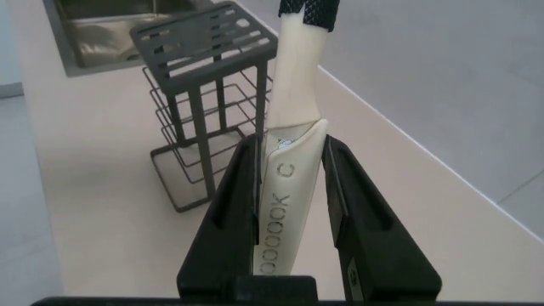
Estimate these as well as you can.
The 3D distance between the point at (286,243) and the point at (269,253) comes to 1.0 centimetres.
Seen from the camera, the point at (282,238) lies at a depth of 12.3 centimetres.
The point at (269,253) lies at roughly 12.6 centimetres from the camera.
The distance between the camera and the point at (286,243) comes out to 12.4 centimetres.
